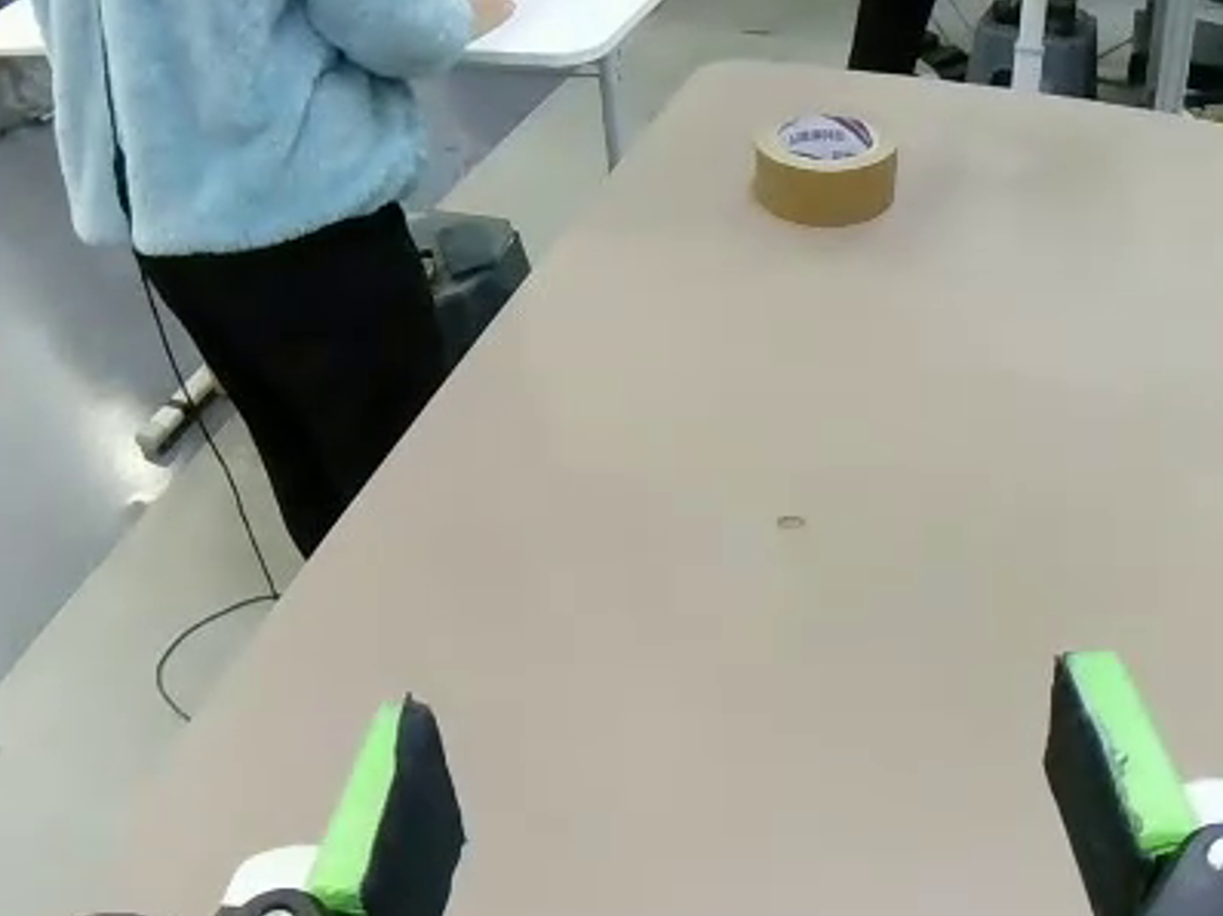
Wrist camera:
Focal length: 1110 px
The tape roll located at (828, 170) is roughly 105 mm across.
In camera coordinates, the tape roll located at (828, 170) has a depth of 795 mm.
